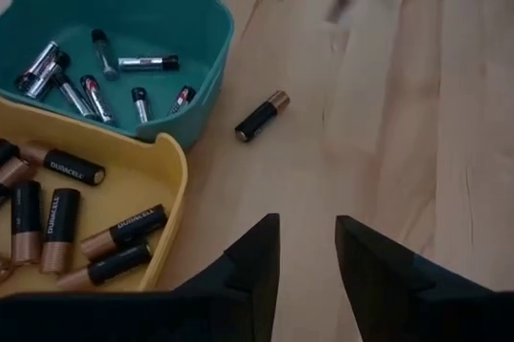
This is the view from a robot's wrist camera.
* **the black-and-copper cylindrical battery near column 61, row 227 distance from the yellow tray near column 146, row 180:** 5 centimetres
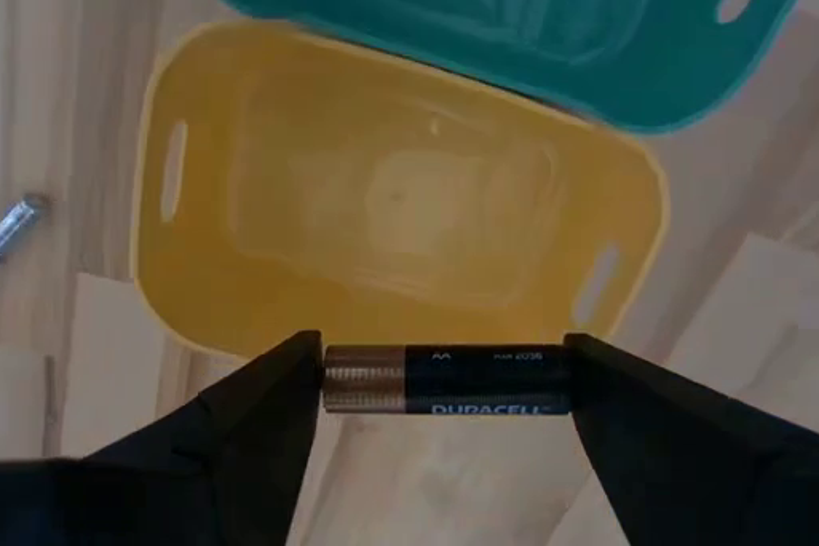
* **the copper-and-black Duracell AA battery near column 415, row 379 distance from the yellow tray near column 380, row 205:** 12 centimetres
